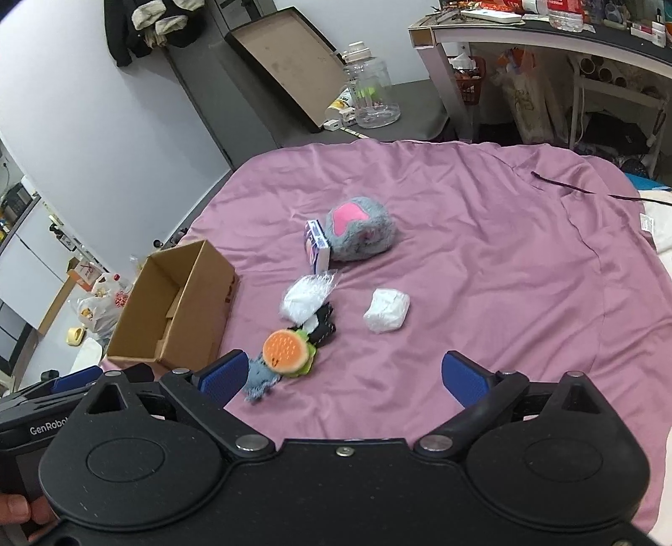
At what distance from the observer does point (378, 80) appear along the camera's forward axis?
0.64m

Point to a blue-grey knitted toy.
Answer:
[261, 380]

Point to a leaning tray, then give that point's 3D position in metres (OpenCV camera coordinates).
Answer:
(286,59), at (-0.178, -0.659, 0.774)

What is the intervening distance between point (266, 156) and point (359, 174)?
0.31 m

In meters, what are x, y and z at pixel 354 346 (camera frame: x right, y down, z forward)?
(0.011, 0.076, 0.338)

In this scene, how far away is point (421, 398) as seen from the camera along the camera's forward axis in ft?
0.93

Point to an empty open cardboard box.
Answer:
(177, 311)

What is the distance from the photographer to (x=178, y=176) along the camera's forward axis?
1455 millimetres

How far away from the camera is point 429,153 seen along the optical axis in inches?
20.04

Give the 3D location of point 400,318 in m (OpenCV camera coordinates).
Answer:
(0.058, 0.043, 0.320)

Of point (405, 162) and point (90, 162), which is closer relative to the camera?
point (405, 162)

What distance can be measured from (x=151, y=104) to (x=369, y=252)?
152.9cm

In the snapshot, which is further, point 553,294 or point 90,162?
point 90,162

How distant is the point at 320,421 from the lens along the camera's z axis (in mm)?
296

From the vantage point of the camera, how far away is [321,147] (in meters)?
0.65

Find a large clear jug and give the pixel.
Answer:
(370, 93)

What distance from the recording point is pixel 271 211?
1.882 feet

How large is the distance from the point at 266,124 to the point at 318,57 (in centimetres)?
35.1

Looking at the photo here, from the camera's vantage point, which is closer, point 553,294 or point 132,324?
point 553,294

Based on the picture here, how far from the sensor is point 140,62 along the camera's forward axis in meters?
1.03

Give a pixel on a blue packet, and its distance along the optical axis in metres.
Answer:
(316, 246), 0.405 metres

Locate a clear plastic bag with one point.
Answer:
[307, 296]

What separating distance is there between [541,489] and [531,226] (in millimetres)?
401
